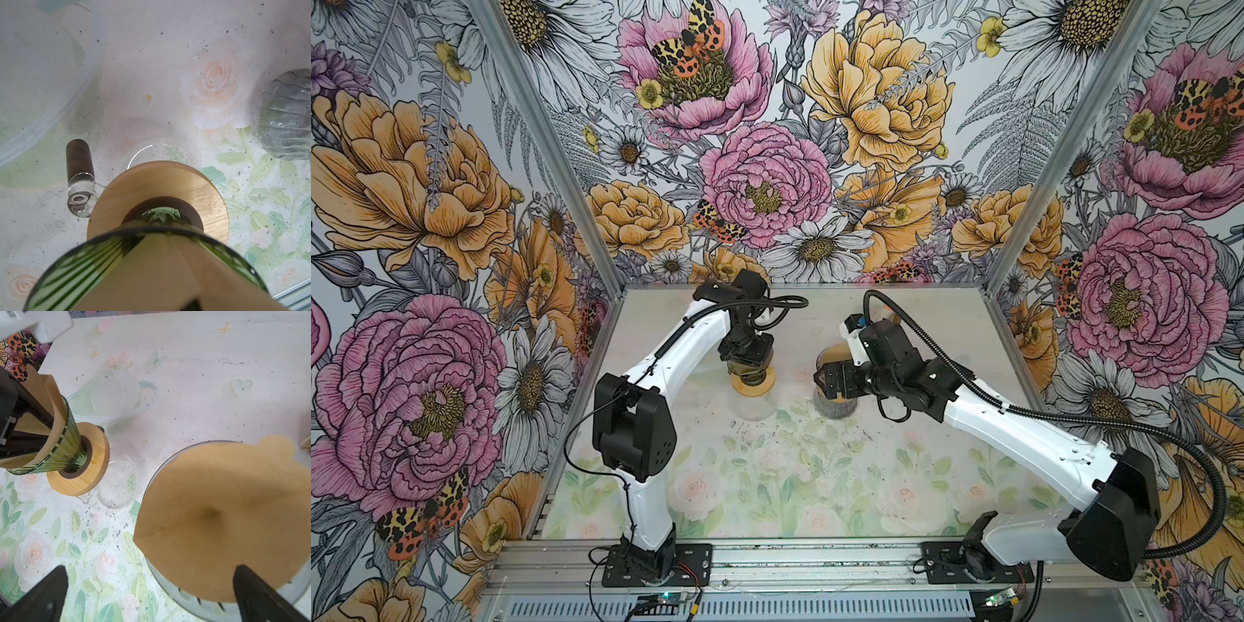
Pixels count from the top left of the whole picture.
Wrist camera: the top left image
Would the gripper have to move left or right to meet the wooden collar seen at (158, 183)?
Left
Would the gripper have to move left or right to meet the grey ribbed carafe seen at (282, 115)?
Right
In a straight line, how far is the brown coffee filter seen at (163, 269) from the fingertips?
43 millimeters
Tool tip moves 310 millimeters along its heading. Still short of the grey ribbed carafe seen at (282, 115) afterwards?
No
